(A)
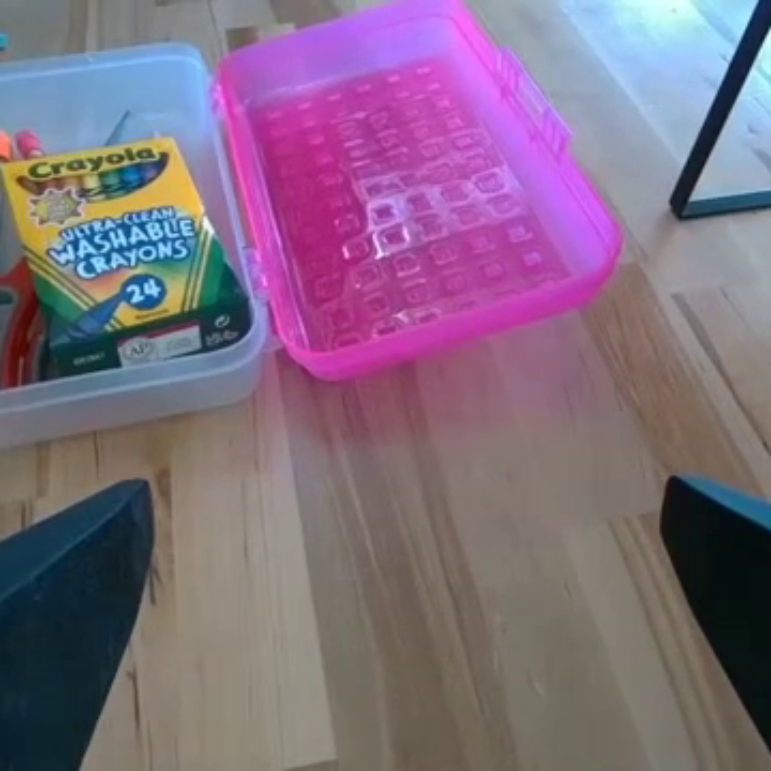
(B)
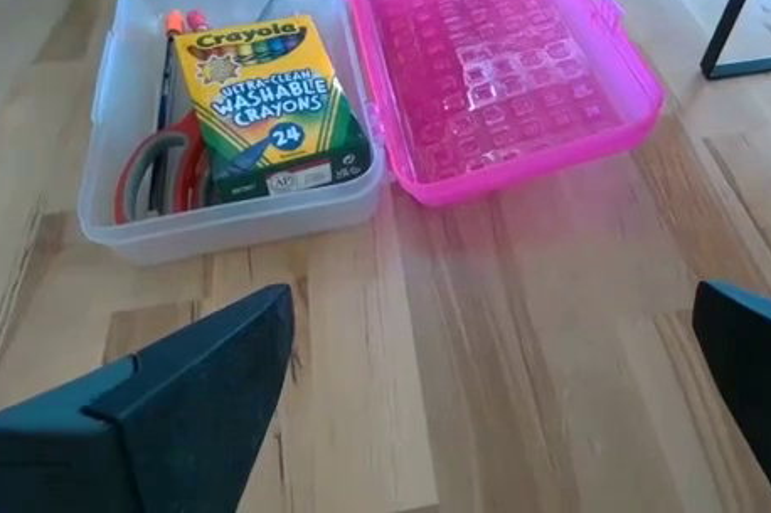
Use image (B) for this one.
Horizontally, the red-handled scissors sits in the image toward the left.
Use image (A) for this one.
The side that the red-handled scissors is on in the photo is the left.
